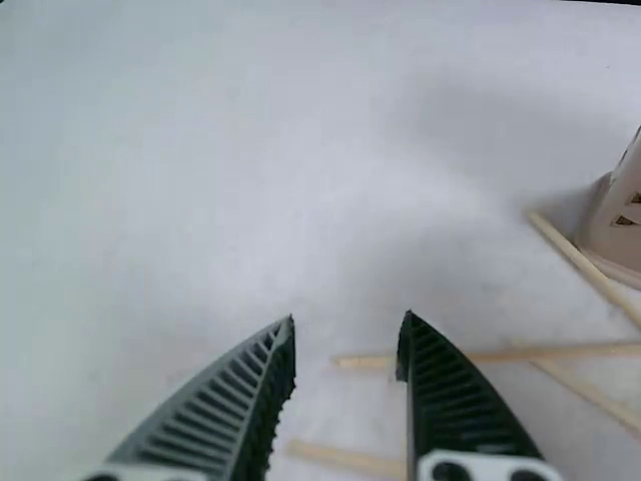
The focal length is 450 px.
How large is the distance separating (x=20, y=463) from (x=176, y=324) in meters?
0.086

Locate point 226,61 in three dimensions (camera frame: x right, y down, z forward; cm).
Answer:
(-7.1, -13.8, 34.8)

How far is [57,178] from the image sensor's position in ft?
0.960

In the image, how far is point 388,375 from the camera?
198 mm

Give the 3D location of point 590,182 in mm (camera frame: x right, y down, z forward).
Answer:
(147, -32, 246)

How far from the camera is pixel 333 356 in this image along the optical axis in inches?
8.11

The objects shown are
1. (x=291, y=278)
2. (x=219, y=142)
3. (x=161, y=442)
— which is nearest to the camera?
(x=161, y=442)

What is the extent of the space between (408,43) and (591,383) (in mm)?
259

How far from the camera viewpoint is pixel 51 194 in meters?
0.285

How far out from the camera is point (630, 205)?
19.0cm

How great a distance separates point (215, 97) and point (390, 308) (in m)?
0.203

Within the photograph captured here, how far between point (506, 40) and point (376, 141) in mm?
135

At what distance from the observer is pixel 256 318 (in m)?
0.220

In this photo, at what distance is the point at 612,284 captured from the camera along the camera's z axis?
210 millimetres

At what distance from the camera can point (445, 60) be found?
32.2 centimetres

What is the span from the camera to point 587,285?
213mm

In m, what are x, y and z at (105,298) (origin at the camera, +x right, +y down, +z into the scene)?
(-0.112, 0.030, 0.237)

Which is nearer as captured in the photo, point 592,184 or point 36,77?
point 592,184

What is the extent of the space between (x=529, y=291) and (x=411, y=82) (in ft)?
0.553

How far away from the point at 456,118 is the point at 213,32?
0.705 ft

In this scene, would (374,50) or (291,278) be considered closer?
(291,278)

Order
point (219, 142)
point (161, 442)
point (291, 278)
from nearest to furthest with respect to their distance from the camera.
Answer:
point (161, 442)
point (291, 278)
point (219, 142)

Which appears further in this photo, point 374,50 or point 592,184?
point 374,50
